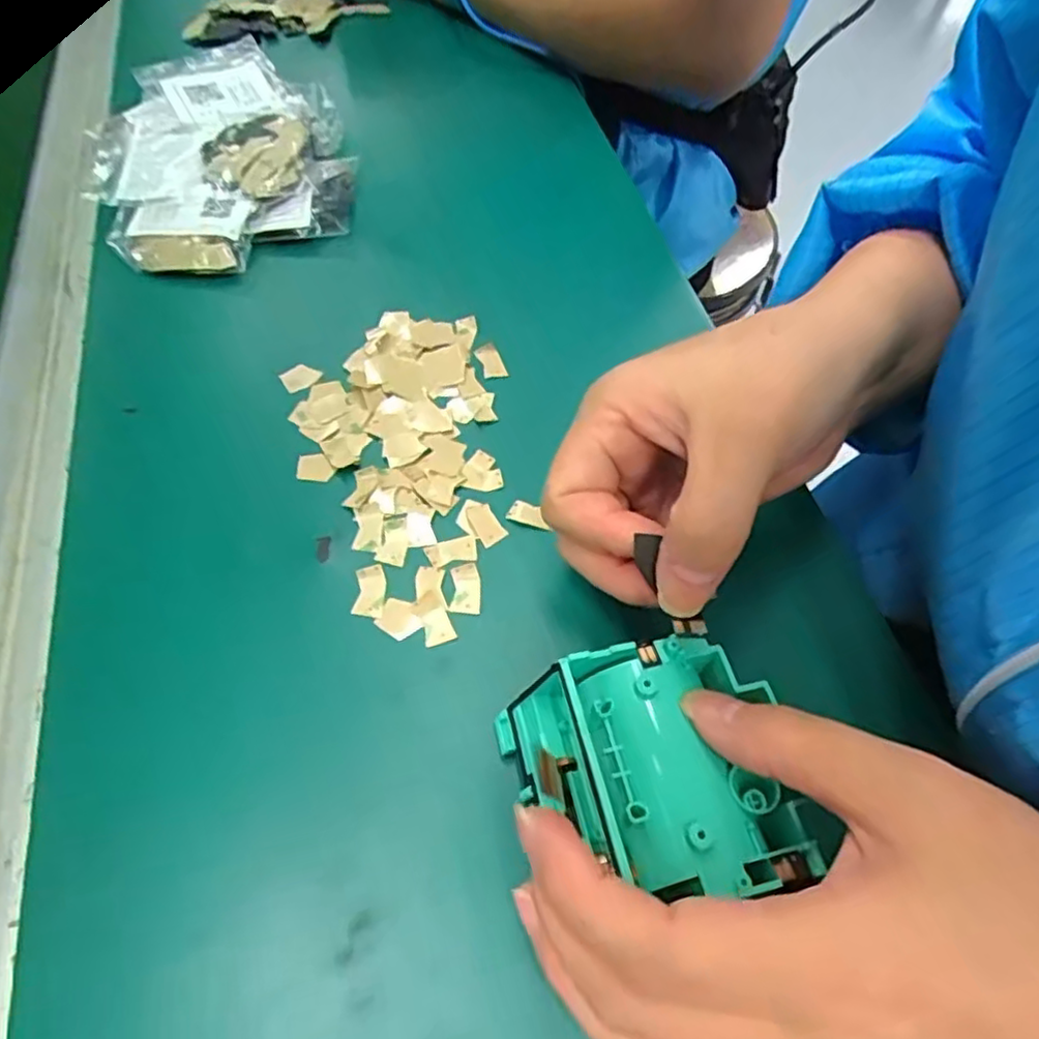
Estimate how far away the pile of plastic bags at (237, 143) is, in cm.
40.1
